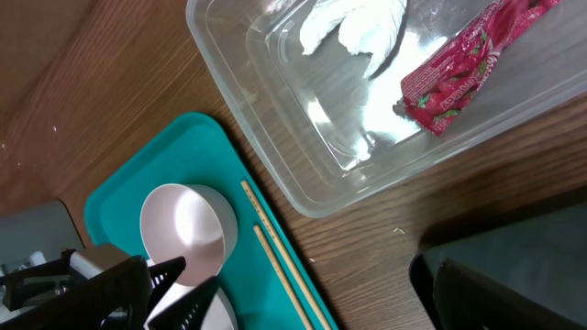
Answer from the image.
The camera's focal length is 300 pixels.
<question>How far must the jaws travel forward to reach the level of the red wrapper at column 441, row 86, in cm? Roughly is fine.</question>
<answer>15 centimetres</answer>
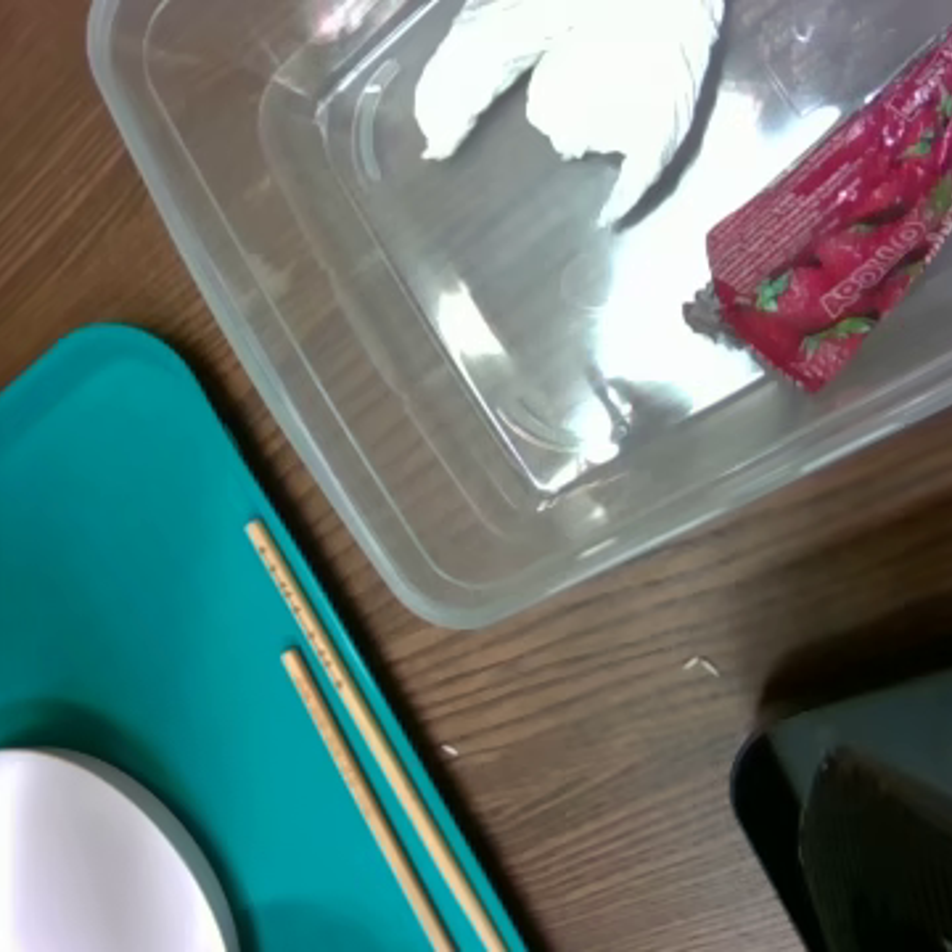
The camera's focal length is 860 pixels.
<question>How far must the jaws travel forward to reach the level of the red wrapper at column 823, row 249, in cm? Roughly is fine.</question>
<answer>15 centimetres</answer>
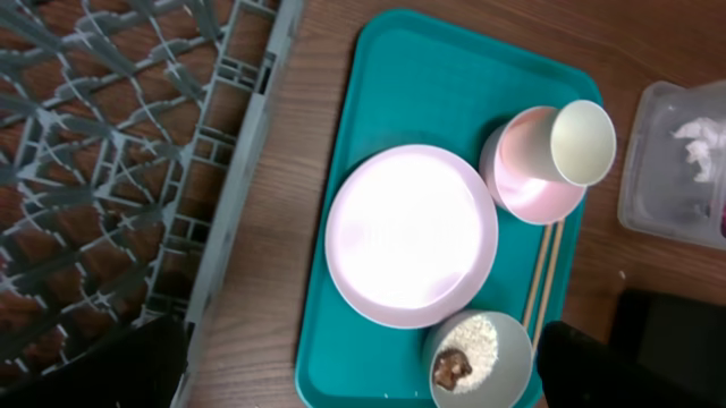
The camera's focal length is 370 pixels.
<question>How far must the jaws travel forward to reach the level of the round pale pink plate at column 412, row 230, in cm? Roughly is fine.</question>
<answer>26 centimetres</answer>
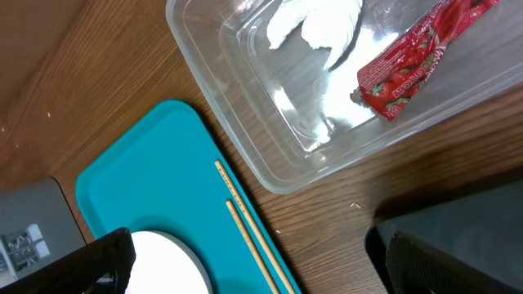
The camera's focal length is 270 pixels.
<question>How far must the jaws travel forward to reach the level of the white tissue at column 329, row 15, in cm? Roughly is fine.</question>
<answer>20 centimetres</answer>
